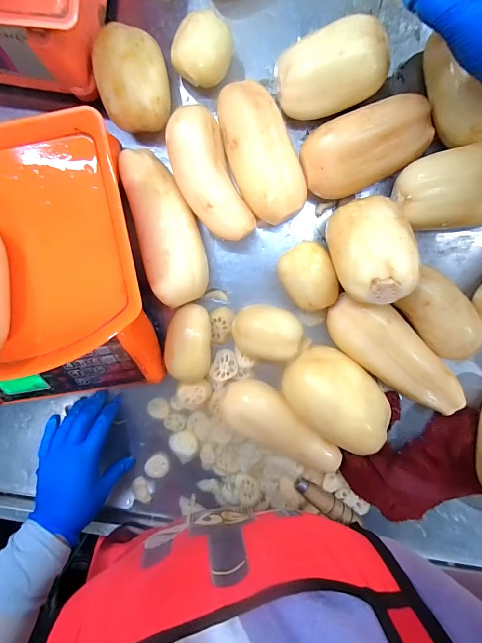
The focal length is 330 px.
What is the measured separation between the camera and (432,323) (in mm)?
358

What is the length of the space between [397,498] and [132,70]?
0.569 metres

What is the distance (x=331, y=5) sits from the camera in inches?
14.96

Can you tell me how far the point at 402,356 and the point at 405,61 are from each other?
0.336 metres

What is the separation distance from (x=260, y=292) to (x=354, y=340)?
12.6 cm

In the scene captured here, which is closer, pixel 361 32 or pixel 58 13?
pixel 58 13

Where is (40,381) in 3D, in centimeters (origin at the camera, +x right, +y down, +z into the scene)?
(-24.8, 7.5, 41.2)

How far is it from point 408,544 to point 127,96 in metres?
0.644

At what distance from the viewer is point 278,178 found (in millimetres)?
347

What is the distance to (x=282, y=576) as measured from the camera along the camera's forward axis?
0.204 metres

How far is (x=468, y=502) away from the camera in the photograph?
0.444 metres

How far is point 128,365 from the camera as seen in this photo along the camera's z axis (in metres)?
0.401

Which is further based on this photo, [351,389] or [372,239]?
[351,389]

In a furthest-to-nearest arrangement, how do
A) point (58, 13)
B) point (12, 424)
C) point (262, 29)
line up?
point (12, 424) → point (262, 29) → point (58, 13)

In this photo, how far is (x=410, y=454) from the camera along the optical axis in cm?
41.8

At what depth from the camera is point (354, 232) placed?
0.330 metres

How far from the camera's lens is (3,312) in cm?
30.4

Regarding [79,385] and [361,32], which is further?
[79,385]

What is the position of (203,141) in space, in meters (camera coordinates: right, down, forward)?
(-0.038, -0.182, 0.338)

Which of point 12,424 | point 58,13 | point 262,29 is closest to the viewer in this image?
point 58,13

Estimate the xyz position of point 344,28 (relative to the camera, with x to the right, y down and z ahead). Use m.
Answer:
(0.102, -0.288, 0.328)

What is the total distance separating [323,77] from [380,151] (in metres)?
0.092

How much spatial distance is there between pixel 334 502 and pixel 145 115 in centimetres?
50.1
